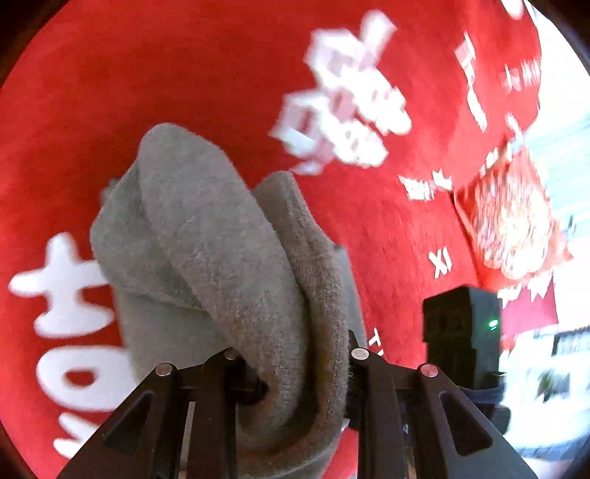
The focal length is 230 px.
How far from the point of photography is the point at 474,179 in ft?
1.428

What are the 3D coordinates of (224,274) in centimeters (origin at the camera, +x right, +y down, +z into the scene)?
(-2.8, 1.1, 8.7)

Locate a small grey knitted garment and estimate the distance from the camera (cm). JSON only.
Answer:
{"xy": [207, 236], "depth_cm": 9.0}

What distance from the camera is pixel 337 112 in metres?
0.186

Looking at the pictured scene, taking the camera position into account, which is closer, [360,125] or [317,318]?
[317,318]

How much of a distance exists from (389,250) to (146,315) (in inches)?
14.07

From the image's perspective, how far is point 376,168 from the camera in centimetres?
31.1

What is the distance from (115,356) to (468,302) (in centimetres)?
28.0

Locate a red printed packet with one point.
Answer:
(513, 221)

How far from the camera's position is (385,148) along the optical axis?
26.6 cm

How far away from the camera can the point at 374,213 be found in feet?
1.204

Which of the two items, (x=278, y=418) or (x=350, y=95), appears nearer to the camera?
(x=278, y=418)

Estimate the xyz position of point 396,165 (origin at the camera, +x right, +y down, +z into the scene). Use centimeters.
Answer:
(16.2, -13.1, 31.6)

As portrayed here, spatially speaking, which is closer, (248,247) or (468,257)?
(248,247)

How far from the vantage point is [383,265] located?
0.347 metres

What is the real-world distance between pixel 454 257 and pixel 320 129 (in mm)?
440

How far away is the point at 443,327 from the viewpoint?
0.139 metres

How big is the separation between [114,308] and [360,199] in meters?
0.367

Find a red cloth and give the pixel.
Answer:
(111,92)

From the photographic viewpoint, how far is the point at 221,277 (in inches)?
3.39
